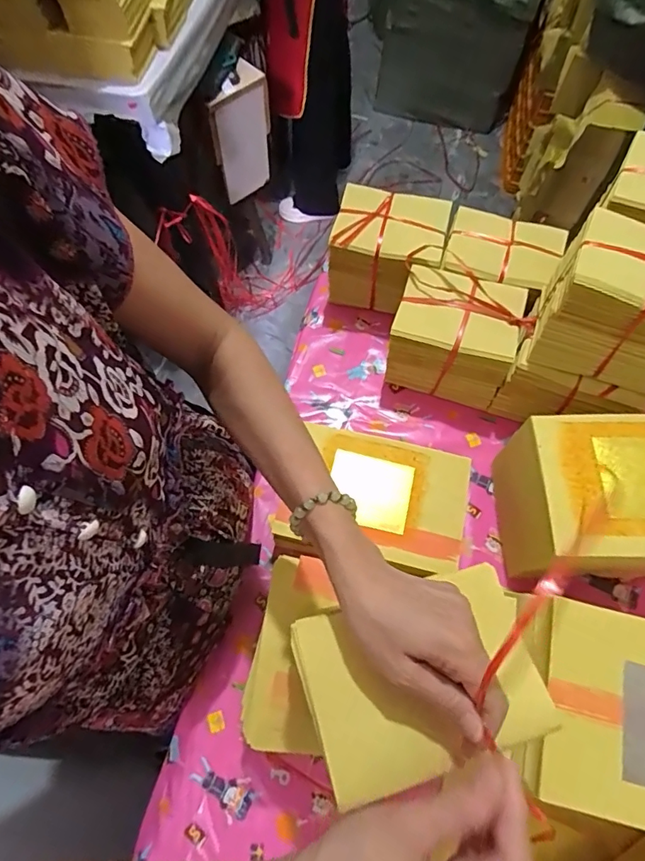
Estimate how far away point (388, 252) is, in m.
0.71
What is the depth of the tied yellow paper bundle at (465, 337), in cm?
71.6
